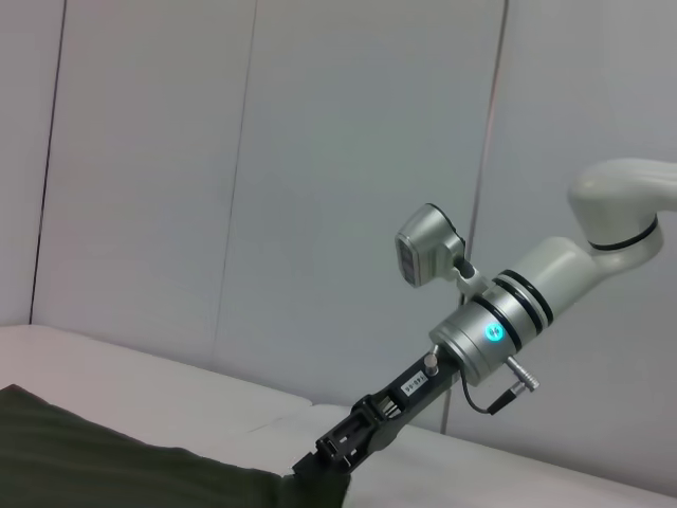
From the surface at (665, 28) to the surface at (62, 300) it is 98.0 cm.
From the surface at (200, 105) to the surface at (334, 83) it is 22.7 cm.
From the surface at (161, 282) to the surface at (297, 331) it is 25.4 cm.
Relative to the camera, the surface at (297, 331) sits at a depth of 93.7 cm.
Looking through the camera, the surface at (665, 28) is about 73.9 cm away.
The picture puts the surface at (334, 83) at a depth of 90.9 cm.
